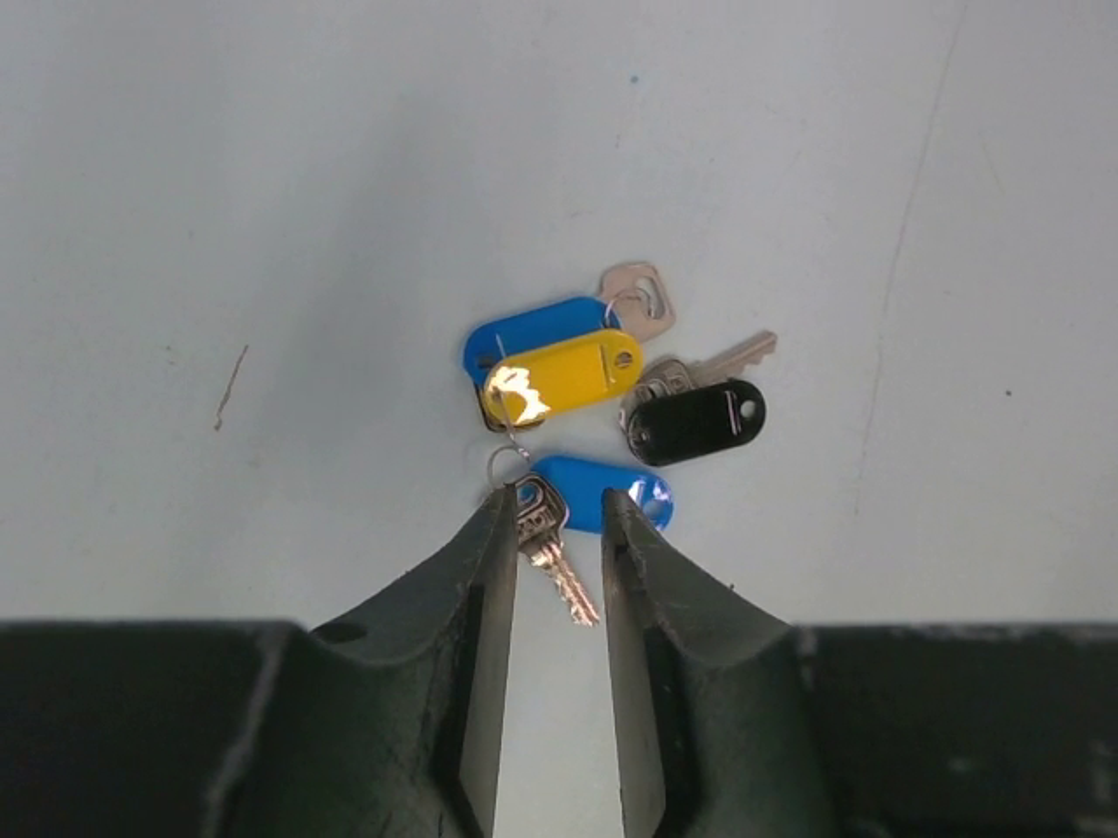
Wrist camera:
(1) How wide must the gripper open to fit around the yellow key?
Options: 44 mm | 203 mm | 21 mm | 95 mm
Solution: 21 mm
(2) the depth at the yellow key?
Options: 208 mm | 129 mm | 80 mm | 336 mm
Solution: 208 mm
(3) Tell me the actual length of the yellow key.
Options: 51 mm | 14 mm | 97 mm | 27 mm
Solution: 51 mm
